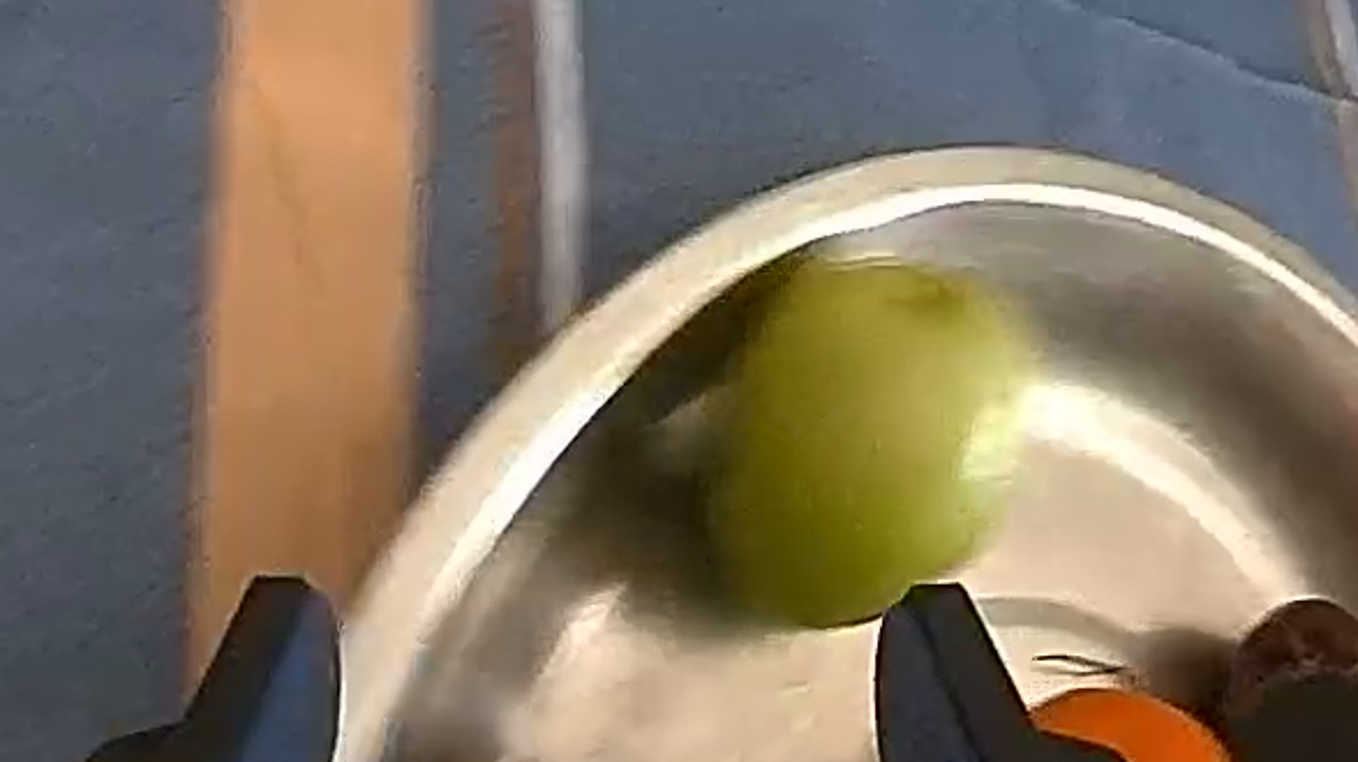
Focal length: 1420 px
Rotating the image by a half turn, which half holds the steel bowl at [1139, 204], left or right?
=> Left.
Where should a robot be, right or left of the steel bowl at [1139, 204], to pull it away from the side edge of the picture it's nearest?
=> Left.
